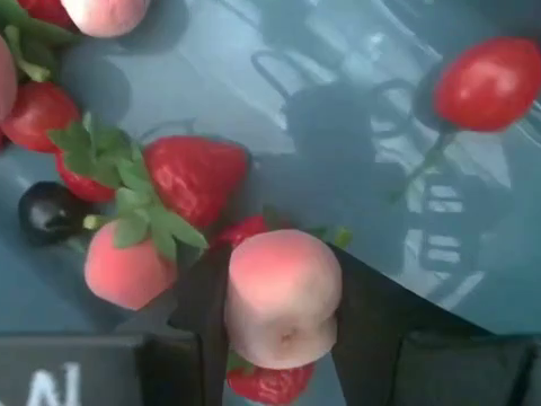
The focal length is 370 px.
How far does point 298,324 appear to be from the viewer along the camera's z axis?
8.0cm

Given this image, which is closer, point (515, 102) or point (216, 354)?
point (216, 354)

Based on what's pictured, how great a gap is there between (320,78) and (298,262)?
6.9 centimetres

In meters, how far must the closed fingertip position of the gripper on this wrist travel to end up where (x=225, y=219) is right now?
0.027

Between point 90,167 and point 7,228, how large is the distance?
5.0 centimetres

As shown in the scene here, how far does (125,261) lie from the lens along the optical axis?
0.103 meters

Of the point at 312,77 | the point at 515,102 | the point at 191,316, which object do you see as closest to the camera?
the point at 191,316

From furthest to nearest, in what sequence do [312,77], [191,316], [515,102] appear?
[312,77] > [515,102] > [191,316]

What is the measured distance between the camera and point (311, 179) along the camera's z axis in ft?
0.424

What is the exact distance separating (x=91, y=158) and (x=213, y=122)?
0.141 feet

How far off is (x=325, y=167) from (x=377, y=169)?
0.056ft

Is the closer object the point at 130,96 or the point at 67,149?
the point at 67,149

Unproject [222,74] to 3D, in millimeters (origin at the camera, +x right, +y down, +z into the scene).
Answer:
(-17, -45, 126)

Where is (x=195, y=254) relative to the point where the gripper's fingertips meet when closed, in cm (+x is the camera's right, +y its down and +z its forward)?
(-2.6, -0.2, 0.2)

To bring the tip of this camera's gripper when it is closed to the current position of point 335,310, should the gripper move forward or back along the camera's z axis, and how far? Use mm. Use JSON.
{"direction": "back", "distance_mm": 22}

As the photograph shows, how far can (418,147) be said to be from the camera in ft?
0.400

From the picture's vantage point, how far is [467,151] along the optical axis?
12.0 centimetres

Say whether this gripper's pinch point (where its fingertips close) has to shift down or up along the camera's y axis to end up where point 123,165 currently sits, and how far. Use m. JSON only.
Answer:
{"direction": "up", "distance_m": 0.029}

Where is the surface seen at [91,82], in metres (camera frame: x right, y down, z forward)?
(-0.067, -0.045, 0.132)

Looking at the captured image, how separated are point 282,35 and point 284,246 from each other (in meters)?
0.075

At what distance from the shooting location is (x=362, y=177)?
0.416ft

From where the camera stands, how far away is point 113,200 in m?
0.122

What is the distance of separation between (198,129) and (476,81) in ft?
0.282

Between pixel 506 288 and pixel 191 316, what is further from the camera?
pixel 506 288

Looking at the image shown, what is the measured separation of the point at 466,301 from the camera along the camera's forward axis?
13.0cm

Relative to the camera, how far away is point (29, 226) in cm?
12.0

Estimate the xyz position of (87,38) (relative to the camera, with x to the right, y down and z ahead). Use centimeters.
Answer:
(-6.7, -6.0, 12.9)
